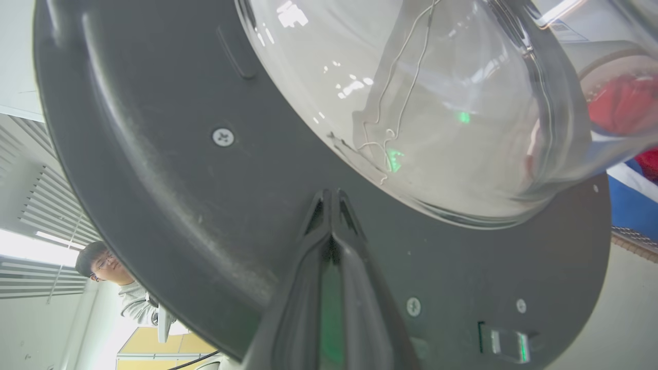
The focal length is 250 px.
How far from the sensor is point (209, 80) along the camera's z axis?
10.8cm

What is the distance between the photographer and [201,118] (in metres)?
0.10

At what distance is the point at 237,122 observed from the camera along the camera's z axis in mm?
108

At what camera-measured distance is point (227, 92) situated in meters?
0.11

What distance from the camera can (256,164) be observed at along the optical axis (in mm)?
108

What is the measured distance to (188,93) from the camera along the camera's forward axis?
10.4 cm

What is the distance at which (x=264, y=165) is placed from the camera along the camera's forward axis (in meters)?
0.11

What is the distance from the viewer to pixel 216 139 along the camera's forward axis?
10.5cm

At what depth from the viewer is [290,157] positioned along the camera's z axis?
0.11 meters
